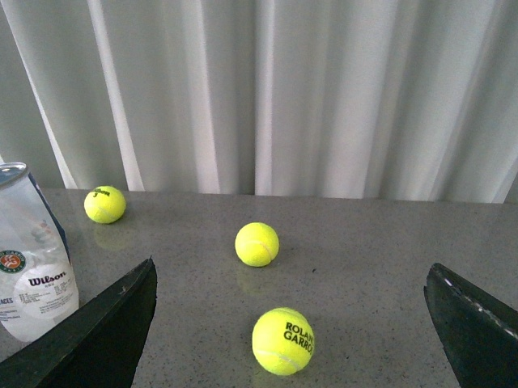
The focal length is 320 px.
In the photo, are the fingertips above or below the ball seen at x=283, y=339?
above
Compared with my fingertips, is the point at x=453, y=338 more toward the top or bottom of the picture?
bottom
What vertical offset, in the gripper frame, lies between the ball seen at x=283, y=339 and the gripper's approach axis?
21.5 centimeters down
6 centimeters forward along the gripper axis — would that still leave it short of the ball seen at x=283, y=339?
yep
